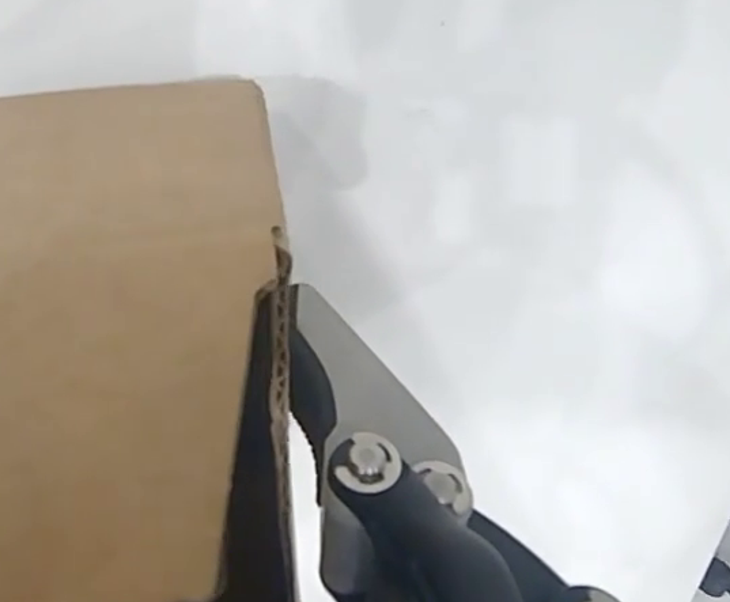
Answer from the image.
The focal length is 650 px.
(1) From where this photo was taken, how far away is point (483,181)?
a) 6.0 centimetres b) 17.2 centimetres c) 10.2 centimetres
Solution: b
(2) How far is point (460,226) from where the picture was taken?
a) 17.7 centimetres b) 37.4 centimetres
Solution: a
(3) Point (468,246) is how far from the camera?
a) 35.3 centimetres b) 9.1 centimetres c) 69.5 centimetres d) 17.9 centimetres
Solution: d
(4) What's the depth to point (460,348)?
a) 38.9 centimetres b) 9.6 centimetres c) 19.3 centimetres
Solution: c
(5) Can you estimate how far point (483,181) is from point (460,226)? Report lengths in centimeters.
Solution: 1.3 centimetres
(6) Determine whether point (292,175) is positioned at a distance of less than 30 centimetres from the camera.
a) Yes b) No
Solution: a
